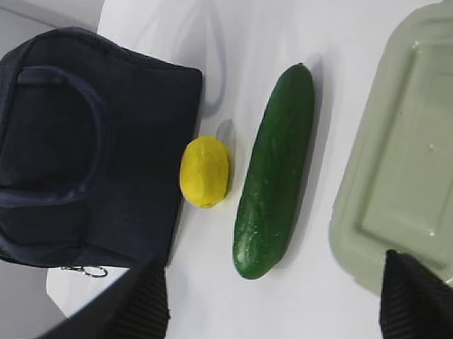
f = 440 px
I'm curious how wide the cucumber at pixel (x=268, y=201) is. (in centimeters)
4.1 centimeters

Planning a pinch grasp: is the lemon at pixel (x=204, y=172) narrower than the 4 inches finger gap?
yes

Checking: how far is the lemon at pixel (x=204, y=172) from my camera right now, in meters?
0.409 meters

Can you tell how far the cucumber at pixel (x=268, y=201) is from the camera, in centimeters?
33.3 centimeters

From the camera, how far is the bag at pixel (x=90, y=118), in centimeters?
39.9 centimeters

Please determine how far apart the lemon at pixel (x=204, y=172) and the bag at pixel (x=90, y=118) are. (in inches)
4.4 inches

